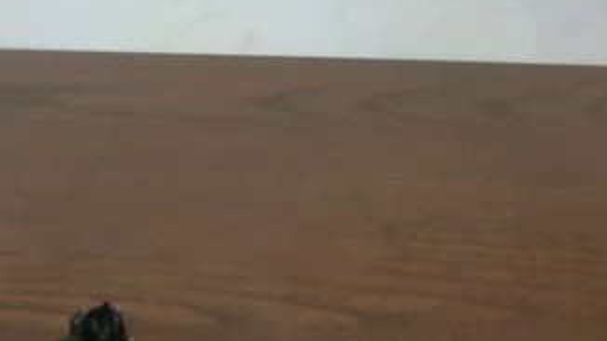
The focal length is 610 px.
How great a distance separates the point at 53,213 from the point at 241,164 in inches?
4.92

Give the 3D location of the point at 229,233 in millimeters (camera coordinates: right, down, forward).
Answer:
(-44, 39, 389)

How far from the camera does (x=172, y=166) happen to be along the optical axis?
1.488 feet

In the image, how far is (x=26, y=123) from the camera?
50.7cm

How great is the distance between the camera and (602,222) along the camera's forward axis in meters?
0.388

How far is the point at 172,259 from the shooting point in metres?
0.371

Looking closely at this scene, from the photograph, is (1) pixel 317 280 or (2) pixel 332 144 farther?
(2) pixel 332 144

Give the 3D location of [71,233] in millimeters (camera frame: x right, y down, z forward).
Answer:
(-138, 38, 391)

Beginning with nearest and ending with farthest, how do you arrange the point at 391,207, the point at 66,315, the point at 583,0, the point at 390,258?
the point at 66,315, the point at 390,258, the point at 391,207, the point at 583,0

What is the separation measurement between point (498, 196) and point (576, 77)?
0.246 m

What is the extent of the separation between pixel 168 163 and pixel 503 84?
322 millimetres

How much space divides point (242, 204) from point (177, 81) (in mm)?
201

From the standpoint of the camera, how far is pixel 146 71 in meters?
0.590

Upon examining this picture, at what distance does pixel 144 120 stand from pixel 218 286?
20.6 cm

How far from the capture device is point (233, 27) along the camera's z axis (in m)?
0.604

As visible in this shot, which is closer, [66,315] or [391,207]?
[66,315]

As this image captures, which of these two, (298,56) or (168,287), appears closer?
(168,287)

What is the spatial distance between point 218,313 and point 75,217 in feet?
0.426

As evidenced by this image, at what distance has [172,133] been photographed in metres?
0.492

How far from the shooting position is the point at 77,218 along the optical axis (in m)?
0.403

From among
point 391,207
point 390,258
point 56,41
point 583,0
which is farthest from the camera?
point 56,41

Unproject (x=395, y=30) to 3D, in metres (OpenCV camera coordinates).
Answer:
(0.093, -0.140, 0.597)

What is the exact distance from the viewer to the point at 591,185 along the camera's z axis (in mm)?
424
